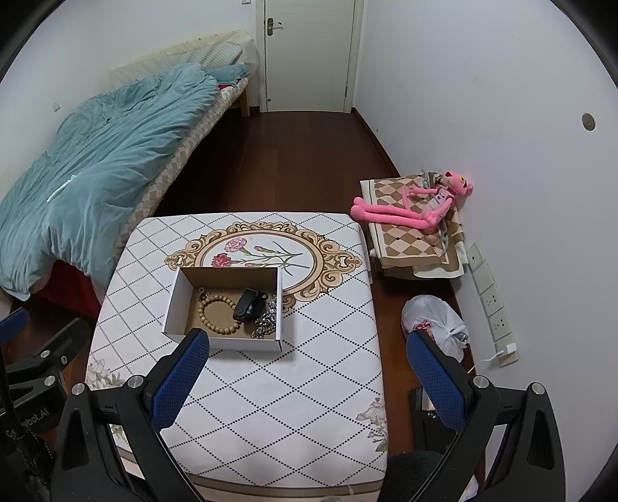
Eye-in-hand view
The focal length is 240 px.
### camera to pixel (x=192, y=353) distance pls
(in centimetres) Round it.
~9 cm

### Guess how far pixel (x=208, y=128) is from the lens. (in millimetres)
~994 mm

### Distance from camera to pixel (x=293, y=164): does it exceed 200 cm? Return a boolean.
false

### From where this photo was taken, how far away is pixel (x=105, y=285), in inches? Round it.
~17 in

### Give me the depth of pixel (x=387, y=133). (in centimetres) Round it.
~141 cm

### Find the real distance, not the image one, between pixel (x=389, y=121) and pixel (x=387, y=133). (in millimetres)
~93 mm

